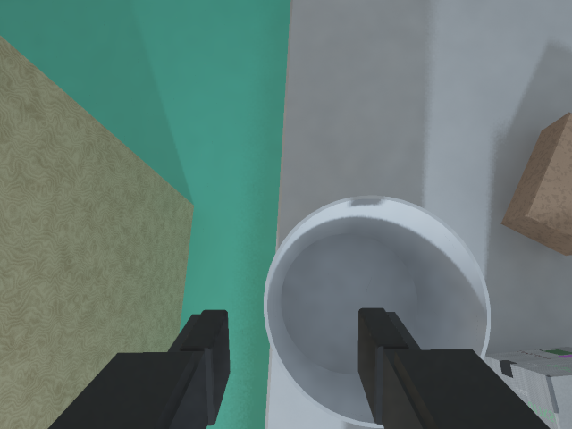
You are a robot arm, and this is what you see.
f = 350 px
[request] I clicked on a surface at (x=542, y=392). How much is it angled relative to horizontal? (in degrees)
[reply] About 90°.
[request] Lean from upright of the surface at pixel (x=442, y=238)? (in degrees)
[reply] About 1°.
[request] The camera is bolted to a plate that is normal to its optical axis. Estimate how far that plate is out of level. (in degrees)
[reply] About 13°.
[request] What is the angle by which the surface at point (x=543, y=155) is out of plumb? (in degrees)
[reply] About 0°.
